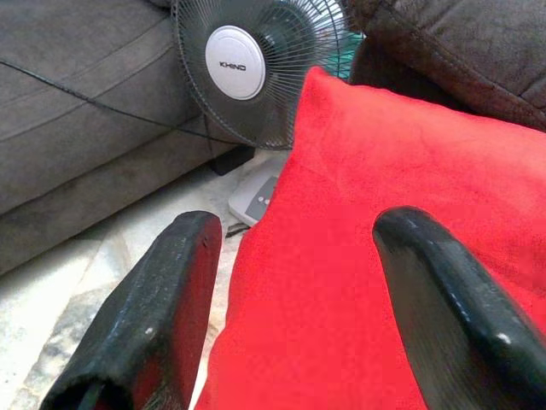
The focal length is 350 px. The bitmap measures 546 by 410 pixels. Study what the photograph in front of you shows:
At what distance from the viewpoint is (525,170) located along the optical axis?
226 mm

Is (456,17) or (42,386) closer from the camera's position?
(456,17)

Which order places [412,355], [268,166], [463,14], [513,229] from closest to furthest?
[412,355] < [513,229] < [463,14] < [268,166]

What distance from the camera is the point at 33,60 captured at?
0.529 metres

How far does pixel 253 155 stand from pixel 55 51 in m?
0.526

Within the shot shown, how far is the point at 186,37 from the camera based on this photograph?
535mm

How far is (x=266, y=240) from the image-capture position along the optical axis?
353mm

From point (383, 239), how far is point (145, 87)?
24.15 inches

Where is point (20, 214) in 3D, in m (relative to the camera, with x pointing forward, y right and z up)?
(0.612, -0.453, -0.024)

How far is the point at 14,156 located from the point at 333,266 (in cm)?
52.8

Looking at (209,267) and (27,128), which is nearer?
(209,267)

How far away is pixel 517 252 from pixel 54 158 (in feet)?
2.098

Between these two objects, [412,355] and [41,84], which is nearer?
[412,355]

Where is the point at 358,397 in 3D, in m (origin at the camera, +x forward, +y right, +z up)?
(0.277, 0.068, -0.158)

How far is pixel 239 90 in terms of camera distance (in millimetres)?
519

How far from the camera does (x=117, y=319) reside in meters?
0.057

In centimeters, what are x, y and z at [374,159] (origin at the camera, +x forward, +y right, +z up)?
(28.2, 8.1, 3.5)

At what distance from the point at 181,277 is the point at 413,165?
23.8 cm

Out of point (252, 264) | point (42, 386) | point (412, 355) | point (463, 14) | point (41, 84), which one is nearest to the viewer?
point (412, 355)

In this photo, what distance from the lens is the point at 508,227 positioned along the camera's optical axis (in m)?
0.225

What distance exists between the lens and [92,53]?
1.844 feet

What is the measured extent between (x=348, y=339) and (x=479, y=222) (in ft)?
0.441

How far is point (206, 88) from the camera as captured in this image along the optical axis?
21.97 inches
